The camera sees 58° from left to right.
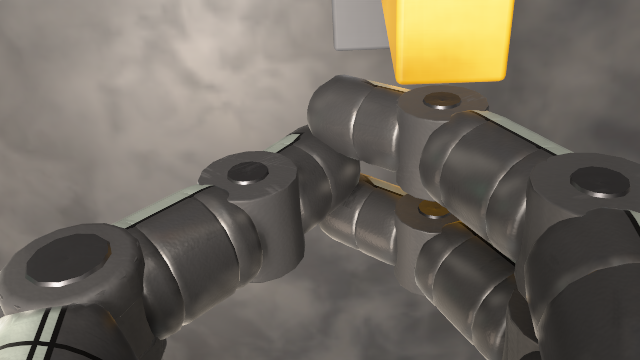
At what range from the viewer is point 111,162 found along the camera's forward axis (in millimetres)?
293

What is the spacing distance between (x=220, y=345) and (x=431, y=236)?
28.2 centimetres

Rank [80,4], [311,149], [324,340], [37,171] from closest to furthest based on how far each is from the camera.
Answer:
[311,149], [80,4], [37,171], [324,340]

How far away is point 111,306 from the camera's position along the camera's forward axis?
0.080m

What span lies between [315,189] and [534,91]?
0.615 ft

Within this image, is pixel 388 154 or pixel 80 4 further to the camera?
pixel 80 4

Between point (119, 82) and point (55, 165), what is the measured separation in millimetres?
62

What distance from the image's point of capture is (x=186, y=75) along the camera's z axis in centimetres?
26.6

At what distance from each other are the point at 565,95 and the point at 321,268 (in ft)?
0.507

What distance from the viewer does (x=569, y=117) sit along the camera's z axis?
10.60 inches

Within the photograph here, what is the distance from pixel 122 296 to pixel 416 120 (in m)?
0.054

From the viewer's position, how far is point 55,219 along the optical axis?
31.4 centimetres

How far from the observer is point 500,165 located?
3.31 inches

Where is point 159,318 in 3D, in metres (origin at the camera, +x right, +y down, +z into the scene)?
(-0.024, 0.021, 0.088)

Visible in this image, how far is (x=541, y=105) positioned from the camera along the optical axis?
267 millimetres

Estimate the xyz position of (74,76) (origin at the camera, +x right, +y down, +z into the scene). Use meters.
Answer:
(-0.115, -0.048, 0.269)

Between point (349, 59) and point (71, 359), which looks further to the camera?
point (349, 59)

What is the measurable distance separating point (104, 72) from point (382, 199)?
0.636ft

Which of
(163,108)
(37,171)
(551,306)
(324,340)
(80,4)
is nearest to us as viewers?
(551,306)

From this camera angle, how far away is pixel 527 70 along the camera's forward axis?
0.847 ft

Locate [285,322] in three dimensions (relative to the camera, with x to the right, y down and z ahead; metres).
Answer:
(-0.021, 0.086, 0.347)

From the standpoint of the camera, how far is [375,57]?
258 millimetres

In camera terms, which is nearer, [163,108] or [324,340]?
[163,108]
